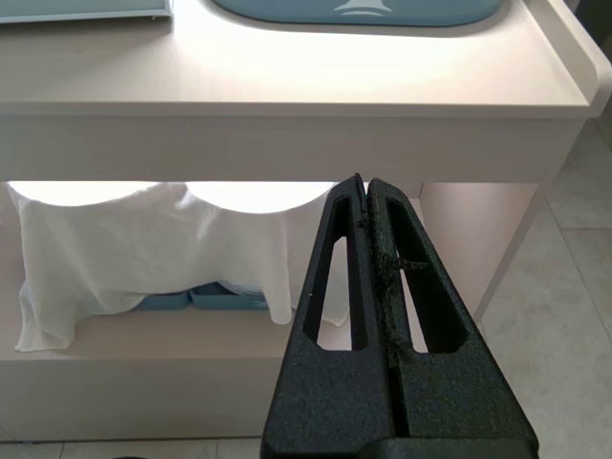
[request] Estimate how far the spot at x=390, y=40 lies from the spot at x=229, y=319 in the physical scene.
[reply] 517 mm
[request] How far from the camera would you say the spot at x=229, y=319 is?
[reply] 839 mm
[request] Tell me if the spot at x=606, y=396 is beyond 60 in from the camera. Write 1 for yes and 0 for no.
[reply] 0
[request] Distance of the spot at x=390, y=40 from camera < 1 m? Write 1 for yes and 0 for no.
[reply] 1
